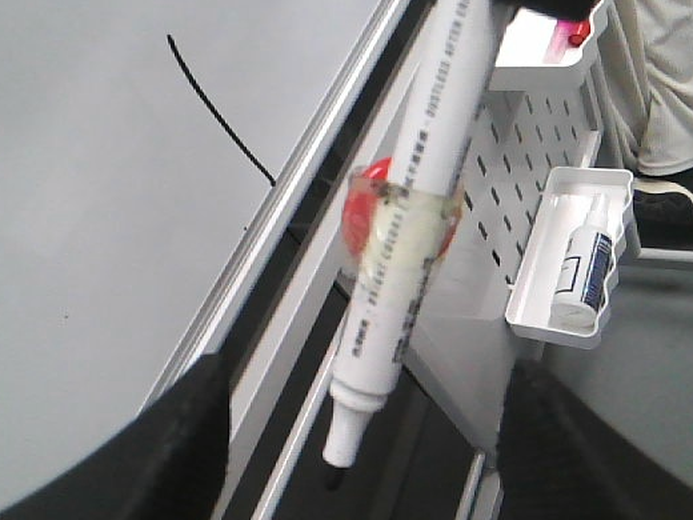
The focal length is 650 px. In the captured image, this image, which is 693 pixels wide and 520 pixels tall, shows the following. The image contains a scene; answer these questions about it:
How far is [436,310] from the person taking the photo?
510 millimetres

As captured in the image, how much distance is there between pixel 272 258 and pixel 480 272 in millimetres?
288

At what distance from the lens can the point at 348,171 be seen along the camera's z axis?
0.40 m

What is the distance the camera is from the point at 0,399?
23.5 centimetres

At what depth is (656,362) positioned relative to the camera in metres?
1.03

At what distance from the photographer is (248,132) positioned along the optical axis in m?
0.32

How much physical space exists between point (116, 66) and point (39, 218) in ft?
0.21

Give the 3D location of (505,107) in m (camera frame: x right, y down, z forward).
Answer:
(0.146, -0.140, 0.593)

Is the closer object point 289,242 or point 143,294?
point 143,294

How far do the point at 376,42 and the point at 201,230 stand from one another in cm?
17.1

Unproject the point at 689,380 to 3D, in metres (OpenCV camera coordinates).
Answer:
(0.517, 0.181, 0.997)

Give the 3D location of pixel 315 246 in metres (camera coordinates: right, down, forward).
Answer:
(-0.018, -0.008, 0.371)

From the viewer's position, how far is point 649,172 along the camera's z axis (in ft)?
3.46

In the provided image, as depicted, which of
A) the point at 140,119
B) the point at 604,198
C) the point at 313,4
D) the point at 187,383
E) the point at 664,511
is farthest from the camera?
the point at 604,198

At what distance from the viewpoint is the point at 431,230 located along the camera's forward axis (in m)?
0.13

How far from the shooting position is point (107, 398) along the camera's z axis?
270 mm

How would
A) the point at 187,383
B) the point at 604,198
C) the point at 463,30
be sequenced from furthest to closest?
the point at 604,198, the point at 463,30, the point at 187,383

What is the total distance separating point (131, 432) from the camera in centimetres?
8.6

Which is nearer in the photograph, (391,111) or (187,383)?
(187,383)

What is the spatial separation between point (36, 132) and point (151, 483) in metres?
0.19

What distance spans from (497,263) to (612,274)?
114mm

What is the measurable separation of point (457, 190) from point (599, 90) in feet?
2.43

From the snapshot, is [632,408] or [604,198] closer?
[604,198]
